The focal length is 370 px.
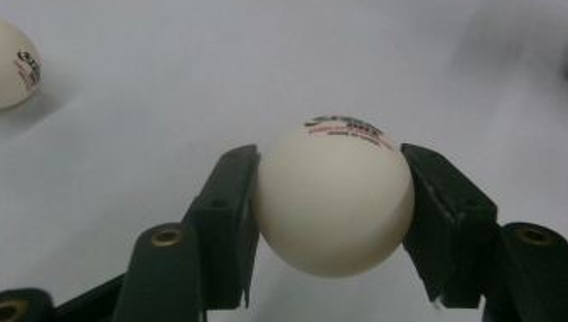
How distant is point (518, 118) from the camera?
0.242 meters

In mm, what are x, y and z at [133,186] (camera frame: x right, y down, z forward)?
(-66, 11, 164)

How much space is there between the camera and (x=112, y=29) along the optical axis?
0.700 ft

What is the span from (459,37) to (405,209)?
0.258m

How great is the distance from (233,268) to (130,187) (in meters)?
0.105

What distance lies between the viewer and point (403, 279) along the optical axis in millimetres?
165

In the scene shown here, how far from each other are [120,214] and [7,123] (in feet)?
0.232

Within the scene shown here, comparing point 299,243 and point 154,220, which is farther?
point 154,220

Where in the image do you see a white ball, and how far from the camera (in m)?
(332, 199), 0.069 m

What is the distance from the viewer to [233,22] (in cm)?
23.7

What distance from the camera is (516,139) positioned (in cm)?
23.1

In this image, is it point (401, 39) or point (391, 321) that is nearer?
point (391, 321)

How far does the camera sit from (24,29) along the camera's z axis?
200 millimetres

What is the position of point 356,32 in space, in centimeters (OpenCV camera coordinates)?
(5.2, -9.2, 25.8)

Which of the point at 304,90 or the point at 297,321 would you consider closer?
the point at 297,321

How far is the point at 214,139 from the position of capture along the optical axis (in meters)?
0.186

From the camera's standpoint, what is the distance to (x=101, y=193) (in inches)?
6.28

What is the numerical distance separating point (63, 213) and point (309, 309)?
0.355 ft
